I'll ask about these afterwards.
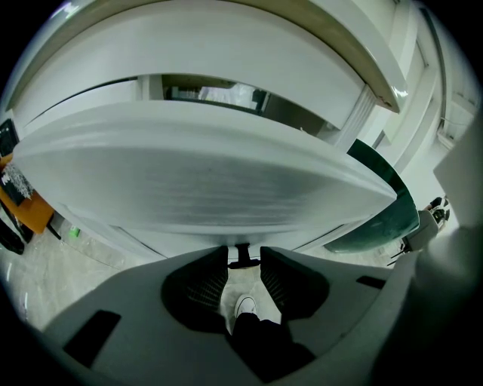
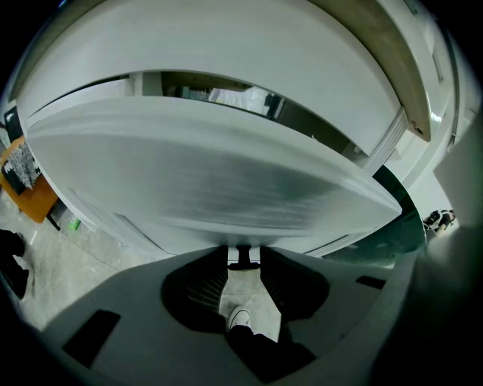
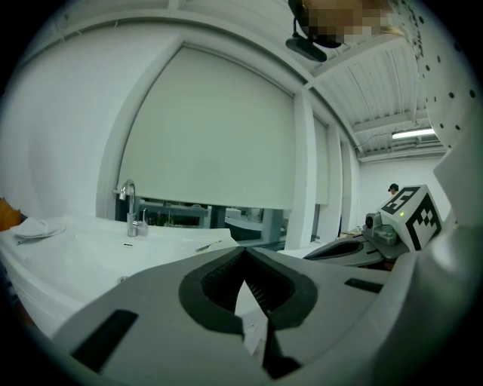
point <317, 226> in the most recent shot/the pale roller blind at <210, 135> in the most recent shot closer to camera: The pale roller blind at <210, 135> in the most recent shot.
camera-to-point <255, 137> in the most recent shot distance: 96.9 cm.
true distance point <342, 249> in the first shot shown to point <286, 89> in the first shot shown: 105.2 cm.
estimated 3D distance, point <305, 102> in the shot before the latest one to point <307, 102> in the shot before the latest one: 0.2 cm.
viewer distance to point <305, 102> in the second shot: 7.6 cm.
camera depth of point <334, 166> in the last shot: 166.3 cm.
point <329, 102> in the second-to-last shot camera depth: 7.1 cm.
